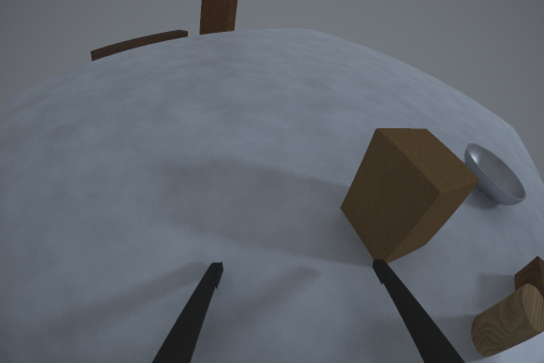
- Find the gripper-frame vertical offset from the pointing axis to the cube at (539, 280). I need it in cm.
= down: 3
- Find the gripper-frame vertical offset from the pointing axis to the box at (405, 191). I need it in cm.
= up: 5
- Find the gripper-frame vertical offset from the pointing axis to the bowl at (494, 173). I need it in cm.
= up: 3
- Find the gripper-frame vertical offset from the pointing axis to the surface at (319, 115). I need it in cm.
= up: 9
